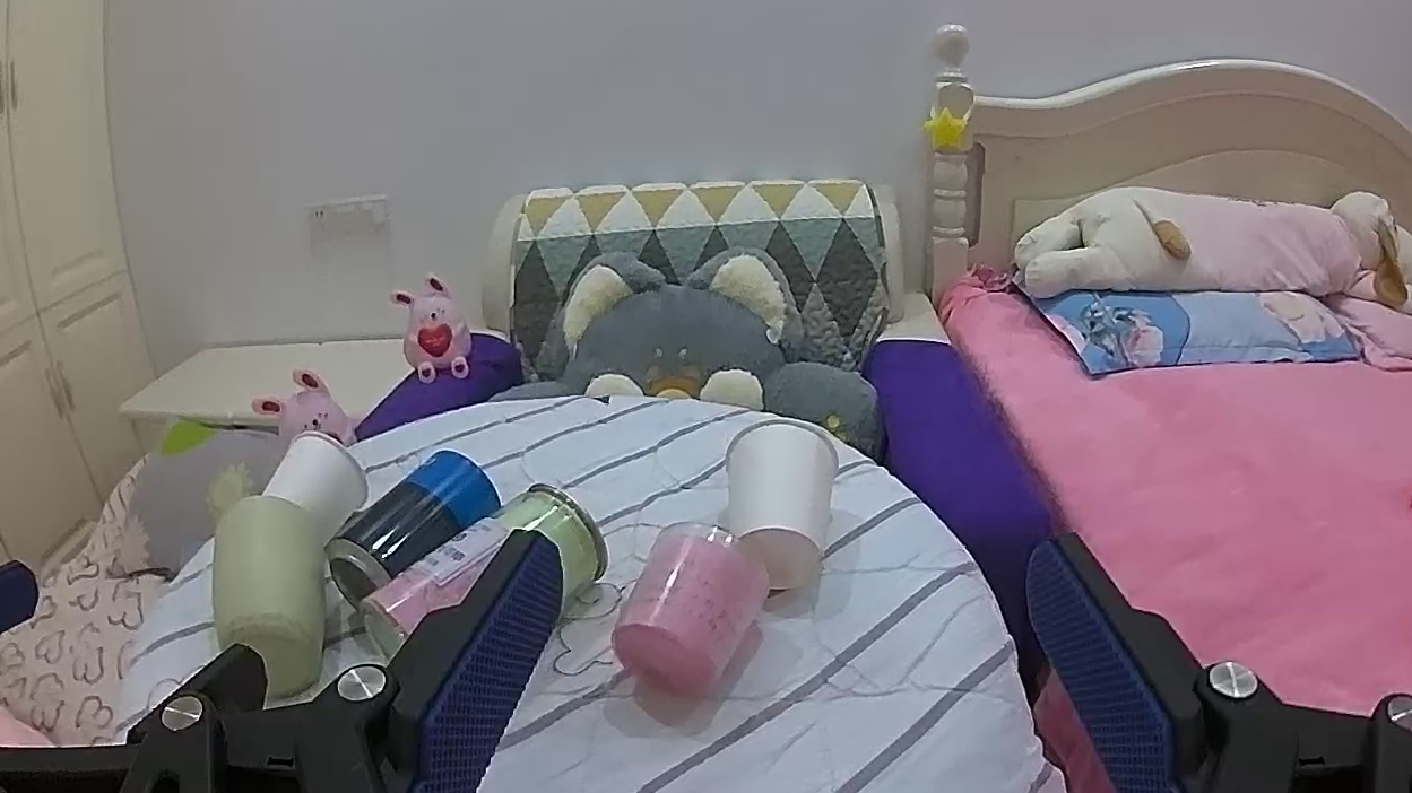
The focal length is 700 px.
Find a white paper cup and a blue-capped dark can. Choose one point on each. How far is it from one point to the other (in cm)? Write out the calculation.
White paper cup: pixel (780, 463), depth ~ 39.8 cm
Blue-capped dark can: pixel (448, 494), depth ~ 37.7 cm
Gap across the image ~ 20.0 cm
Depth gap = 39.8 - 37.7 = 2.1 cm
Distance = sqrt(gap across the image**2 + depth gap**2) = sqrt(20.0**2 + 2.1**2) = 20.1 cm
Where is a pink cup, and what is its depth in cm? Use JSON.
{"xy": [686, 617], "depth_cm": 29.5}
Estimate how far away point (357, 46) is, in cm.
116.0
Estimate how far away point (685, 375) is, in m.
1.018
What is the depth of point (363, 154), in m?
1.256
